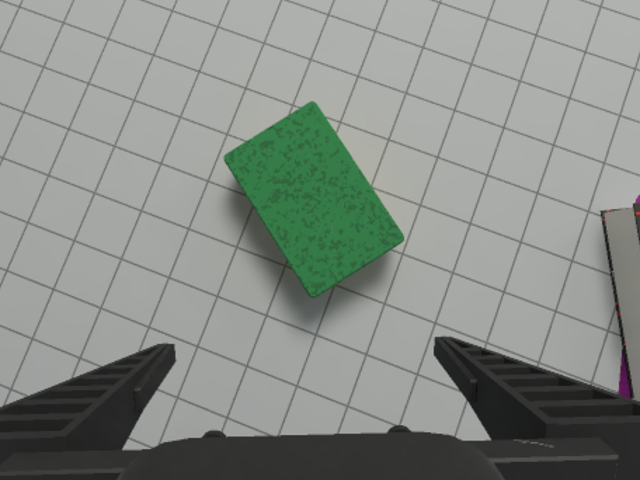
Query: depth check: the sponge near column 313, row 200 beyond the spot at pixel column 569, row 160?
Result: No
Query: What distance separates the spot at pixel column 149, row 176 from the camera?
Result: 10.7 in, roughly.
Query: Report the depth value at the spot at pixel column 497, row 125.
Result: About 11.0 in.
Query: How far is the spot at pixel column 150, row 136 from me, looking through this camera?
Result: About 10.8 in from the camera.
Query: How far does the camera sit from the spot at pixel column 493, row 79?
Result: Estimated at 11.1 in.
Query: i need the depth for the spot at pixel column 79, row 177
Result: The spot at pixel column 79, row 177 sits about 10.7 in away.
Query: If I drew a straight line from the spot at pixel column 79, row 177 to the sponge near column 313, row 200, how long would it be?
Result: About 6.6 in apart.
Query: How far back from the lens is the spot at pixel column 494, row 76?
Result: Somewhere near 11.1 in.
